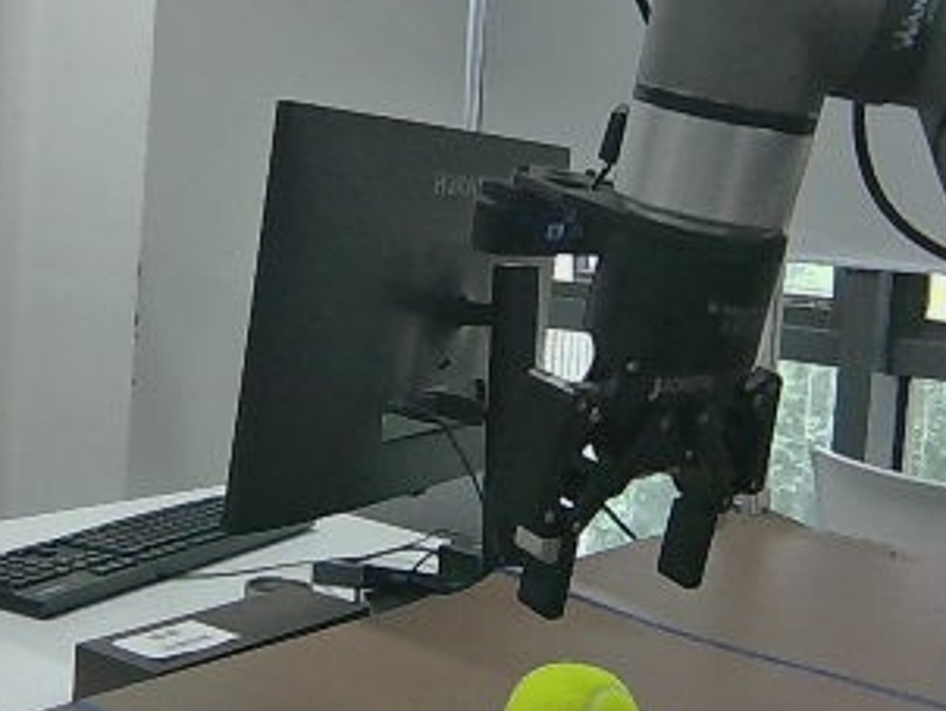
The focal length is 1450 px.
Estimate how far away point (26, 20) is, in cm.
259.3
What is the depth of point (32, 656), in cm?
115.1
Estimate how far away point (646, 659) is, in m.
0.927
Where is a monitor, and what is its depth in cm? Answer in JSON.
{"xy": [371, 342], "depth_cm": 116.9}
